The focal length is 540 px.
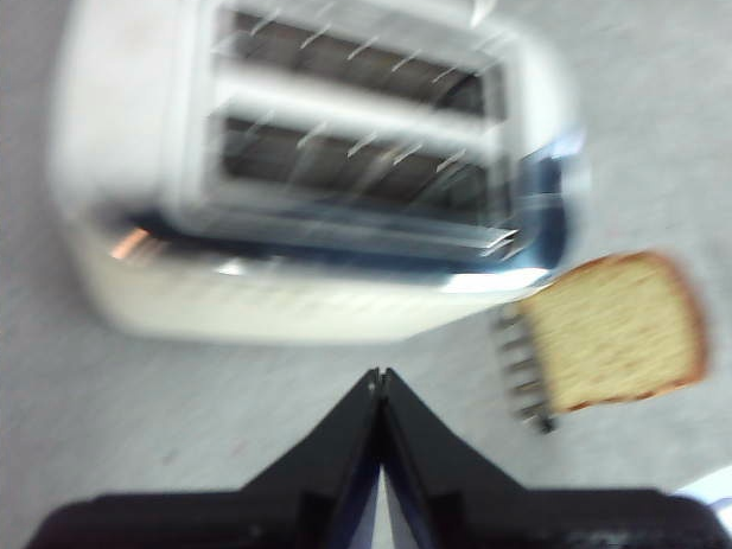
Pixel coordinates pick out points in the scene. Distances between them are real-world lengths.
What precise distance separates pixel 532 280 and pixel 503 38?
0.465 ft

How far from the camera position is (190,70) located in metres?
0.228

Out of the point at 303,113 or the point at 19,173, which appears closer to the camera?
the point at 303,113

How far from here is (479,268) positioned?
0.258 meters

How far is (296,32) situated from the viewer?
0.858 ft

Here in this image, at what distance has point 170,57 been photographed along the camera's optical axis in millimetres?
225

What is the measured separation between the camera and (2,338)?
338mm

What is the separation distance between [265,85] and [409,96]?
9.2 centimetres

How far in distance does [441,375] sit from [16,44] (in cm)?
40.0

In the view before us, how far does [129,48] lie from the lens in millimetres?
220

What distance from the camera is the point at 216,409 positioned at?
0.371 meters

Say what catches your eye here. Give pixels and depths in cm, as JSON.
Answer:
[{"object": "bread", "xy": [615, 330], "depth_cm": 40.4}]

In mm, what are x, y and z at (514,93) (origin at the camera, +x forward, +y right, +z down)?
(298, 82, -101)

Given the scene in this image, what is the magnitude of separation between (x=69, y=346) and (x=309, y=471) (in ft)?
1.053

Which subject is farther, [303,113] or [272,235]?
[303,113]

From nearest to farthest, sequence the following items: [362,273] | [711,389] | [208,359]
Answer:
[362,273] < [208,359] < [711,389]

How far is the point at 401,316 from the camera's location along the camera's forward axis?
0.291 meters

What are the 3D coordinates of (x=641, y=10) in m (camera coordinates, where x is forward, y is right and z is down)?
(0.668, 0.343, -0.331)
